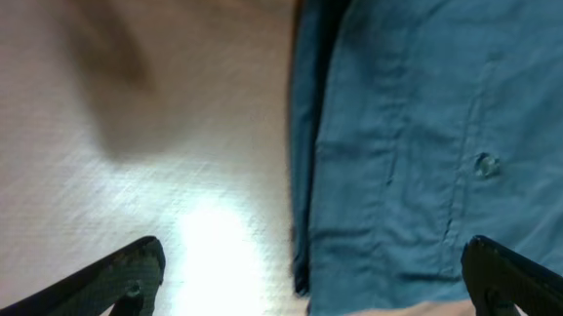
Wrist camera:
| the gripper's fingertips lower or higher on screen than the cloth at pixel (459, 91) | lower |
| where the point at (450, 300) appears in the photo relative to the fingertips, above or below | below |
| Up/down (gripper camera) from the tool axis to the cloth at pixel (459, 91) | up |
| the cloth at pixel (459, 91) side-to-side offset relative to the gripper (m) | right 0.090 |
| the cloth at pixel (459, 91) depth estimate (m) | 0.197 |
